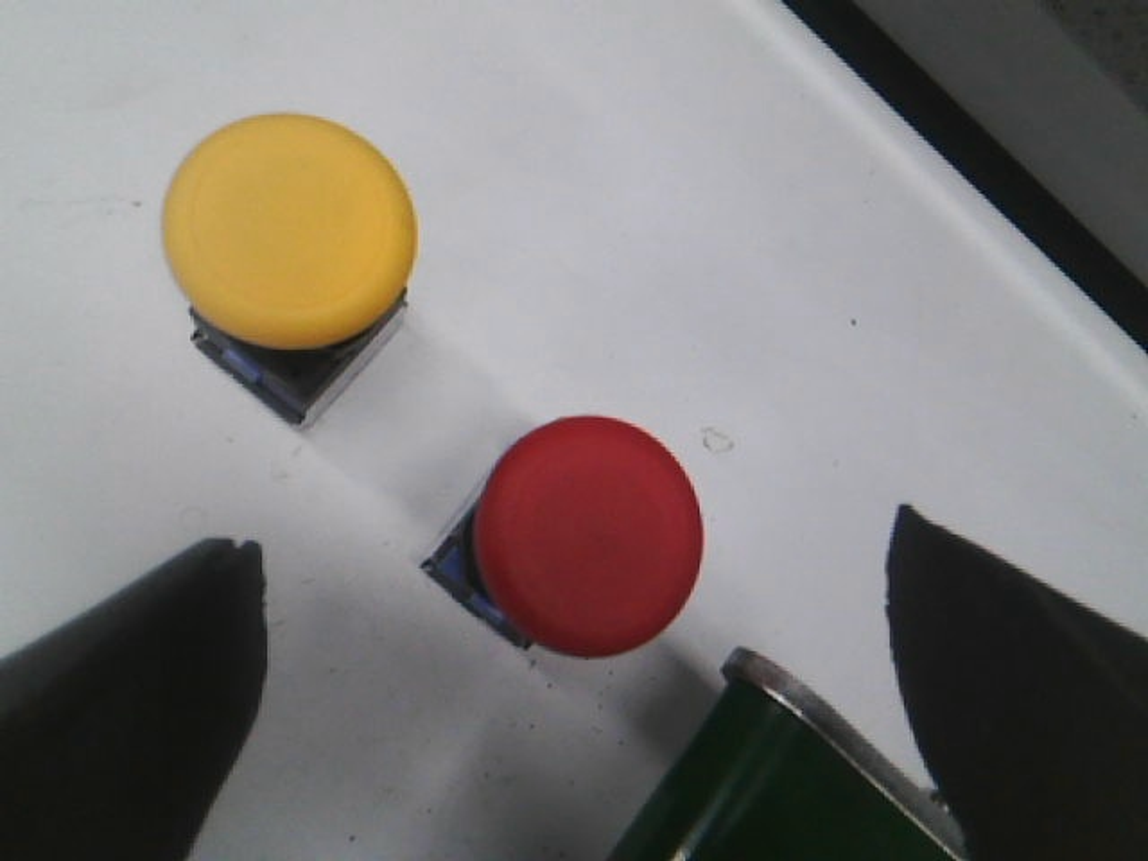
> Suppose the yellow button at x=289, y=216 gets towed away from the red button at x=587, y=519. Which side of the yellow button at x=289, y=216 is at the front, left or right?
left
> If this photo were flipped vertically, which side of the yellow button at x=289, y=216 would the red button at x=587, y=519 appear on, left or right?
right
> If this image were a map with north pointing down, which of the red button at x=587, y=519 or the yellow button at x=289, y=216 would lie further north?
the red button
